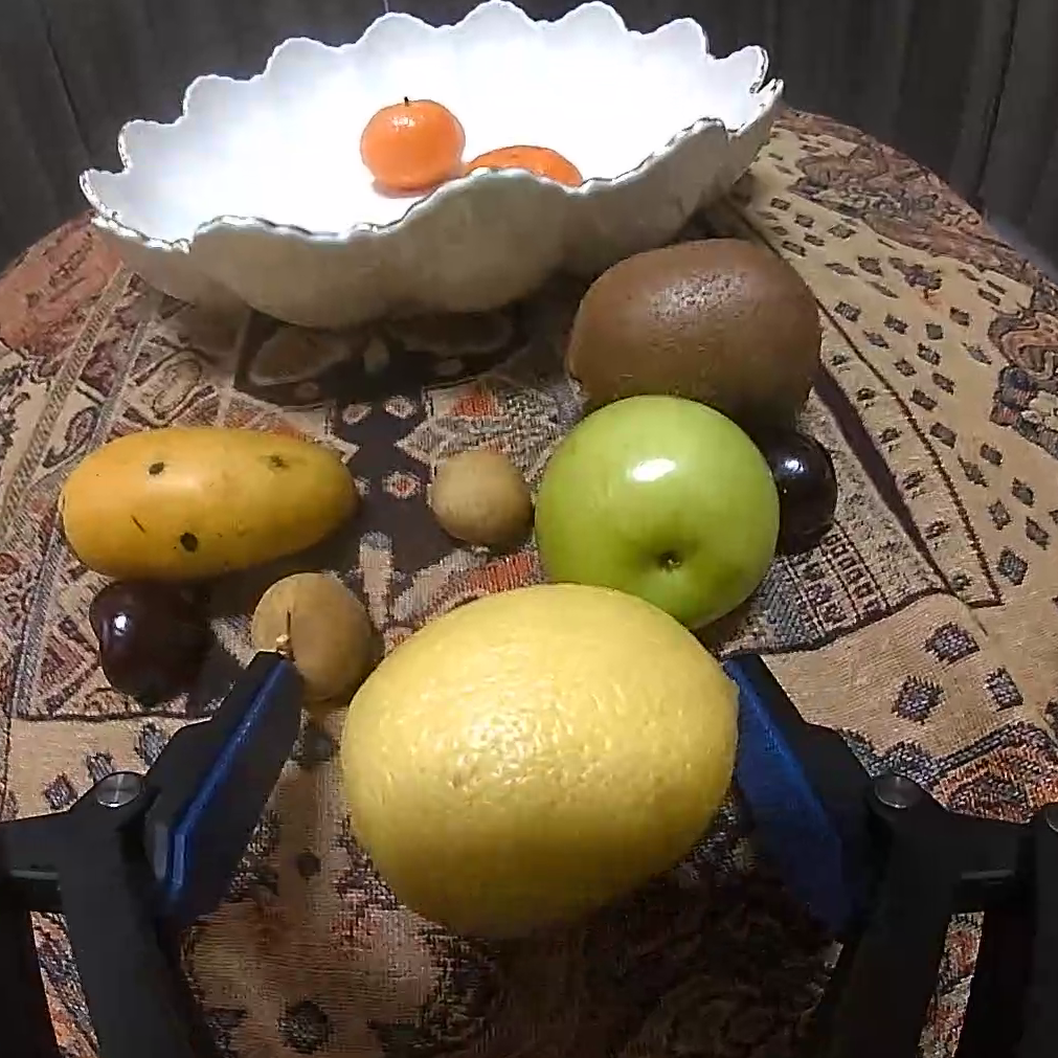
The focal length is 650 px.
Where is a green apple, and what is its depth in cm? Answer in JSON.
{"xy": [658, 509], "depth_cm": 10.7}
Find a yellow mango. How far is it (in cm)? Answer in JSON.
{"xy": [206, 500], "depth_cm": 12.3}
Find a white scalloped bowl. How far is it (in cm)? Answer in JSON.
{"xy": [306, 273], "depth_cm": 15.2}
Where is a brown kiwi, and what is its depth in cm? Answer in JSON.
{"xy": [695, 320], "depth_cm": 13.2}
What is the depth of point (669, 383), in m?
0.14
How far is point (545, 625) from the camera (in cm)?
8.5
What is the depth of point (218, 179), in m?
0.26
